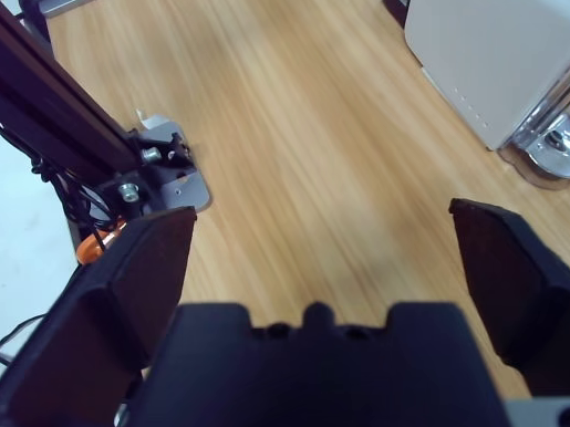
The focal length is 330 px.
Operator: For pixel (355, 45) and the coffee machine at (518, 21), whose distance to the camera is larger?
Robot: That would be pixel (355, 45).
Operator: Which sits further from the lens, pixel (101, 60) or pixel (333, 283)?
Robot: Pixel (101, 60) is further.
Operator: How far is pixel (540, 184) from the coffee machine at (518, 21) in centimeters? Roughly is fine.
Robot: Straight line: 15cm.
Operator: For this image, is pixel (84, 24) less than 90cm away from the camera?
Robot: Yes.
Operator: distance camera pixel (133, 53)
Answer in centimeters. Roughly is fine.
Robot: Close to 43cm.
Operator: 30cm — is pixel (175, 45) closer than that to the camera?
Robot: No.
